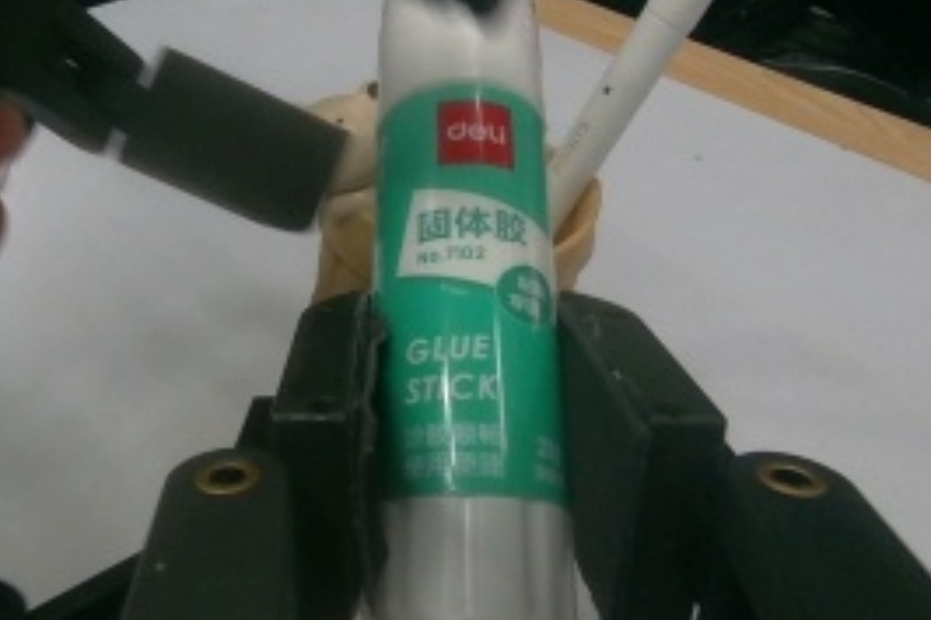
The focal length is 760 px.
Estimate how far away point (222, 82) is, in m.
0.144
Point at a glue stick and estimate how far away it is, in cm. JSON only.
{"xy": [474, 583], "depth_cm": 7.3}
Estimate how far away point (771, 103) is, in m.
0.443
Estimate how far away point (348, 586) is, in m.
0.072
